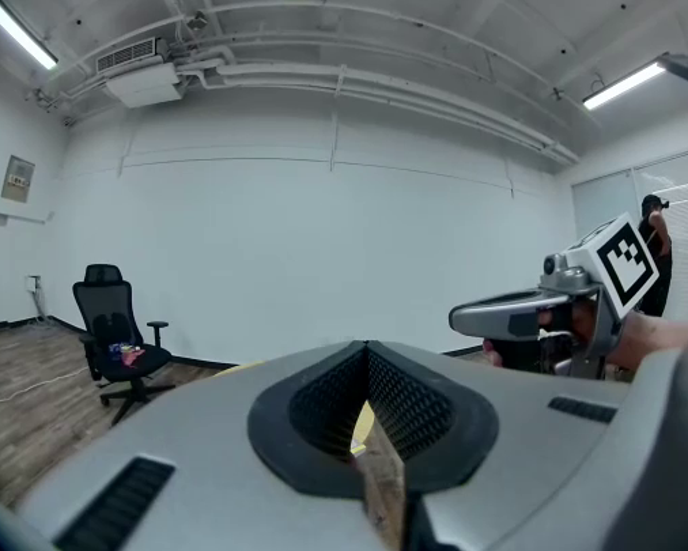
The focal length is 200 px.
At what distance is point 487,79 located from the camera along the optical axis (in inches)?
55.07

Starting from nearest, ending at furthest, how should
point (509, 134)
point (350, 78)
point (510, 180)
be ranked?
point (350, 78)
point (509, 134)
point (510, 180)

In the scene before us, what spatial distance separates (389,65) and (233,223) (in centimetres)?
247.3

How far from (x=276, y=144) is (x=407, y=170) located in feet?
4.772

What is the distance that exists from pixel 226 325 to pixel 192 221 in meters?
1.100

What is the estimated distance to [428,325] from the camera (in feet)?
7.172

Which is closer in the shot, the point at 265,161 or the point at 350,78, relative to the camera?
the point at 350,78

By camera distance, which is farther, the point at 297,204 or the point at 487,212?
the point at 487,212

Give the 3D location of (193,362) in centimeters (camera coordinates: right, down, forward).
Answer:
(-160.0, 96.2, 191.9)

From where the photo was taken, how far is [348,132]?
1.919m

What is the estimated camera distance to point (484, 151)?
215.6cm

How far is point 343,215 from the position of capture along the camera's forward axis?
197.9cm

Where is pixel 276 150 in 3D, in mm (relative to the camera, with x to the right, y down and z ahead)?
(-725, -1271, 1847)

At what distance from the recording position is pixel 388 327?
212.7cm

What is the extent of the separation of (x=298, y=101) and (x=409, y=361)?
2.705 meters

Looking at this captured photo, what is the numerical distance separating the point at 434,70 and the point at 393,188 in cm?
170.4

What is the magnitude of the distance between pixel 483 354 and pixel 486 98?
340.4 cm

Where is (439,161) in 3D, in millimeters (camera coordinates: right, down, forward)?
(1153, -1370, 2072)

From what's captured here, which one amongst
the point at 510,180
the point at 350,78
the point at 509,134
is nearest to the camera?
the point at 350,78

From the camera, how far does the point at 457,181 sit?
6.939ft

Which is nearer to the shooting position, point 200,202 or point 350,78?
point 350,78

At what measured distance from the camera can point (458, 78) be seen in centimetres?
164.2

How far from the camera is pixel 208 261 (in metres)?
1.861
